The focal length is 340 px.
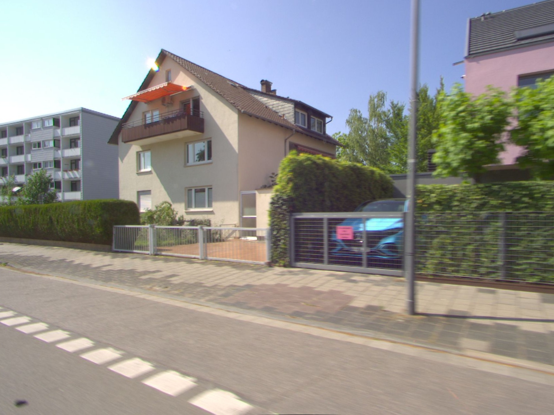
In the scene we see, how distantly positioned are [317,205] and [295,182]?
967 mm

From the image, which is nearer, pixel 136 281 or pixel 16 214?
pixel 136 281

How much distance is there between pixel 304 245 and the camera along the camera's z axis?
9136 millimetres

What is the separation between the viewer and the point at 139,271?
9.31m

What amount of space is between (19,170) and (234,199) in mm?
48520

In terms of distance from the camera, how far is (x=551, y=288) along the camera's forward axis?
18.0 ft

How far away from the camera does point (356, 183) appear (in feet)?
38.2

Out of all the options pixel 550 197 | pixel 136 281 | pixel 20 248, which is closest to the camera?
pixel 550 197

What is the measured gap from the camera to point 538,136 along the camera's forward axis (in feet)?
19.1

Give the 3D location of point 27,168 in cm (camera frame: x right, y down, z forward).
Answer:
(-3440, -510, 4960)

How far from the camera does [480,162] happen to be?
647 centimetres

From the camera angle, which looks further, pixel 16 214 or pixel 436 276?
pixel 16 214

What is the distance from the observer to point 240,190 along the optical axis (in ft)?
64.2

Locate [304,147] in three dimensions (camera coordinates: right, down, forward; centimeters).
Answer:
(207, -428, 2517)

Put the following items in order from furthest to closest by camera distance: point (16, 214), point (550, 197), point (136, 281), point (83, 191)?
point (83, 191), point (16, 214), point (136, 281), point (550, 197)

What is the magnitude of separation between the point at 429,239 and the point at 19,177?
59.5 meters

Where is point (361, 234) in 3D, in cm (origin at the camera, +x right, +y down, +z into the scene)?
(198, 60, 780)

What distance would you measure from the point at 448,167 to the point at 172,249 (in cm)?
1079

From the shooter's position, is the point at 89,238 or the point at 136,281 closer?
the point at 136,281

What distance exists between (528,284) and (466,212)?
1578 mm

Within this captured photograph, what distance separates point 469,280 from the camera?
623 centimetres

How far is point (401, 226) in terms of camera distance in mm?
8232

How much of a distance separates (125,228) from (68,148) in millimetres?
40166
